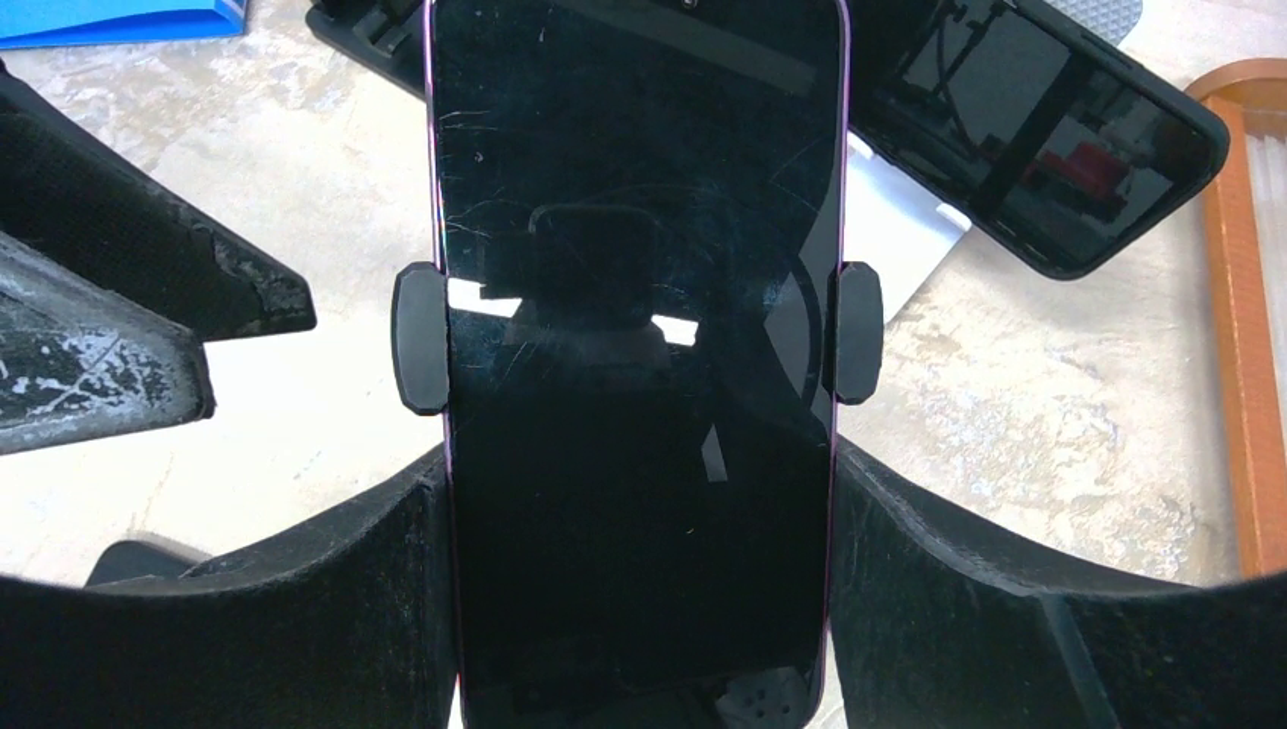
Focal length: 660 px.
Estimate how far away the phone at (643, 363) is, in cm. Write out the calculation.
Real span ≈ 6.5 cm
Edges: (449, 363), (830, 363)
Span in pixels = 830 - 449 = 381 px
Depth = focal length · real span / span in pixels = 660 · 6.5 / 381 = 11.3 cm
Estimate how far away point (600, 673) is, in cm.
11.8
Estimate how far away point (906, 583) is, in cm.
8.9
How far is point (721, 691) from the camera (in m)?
0.12
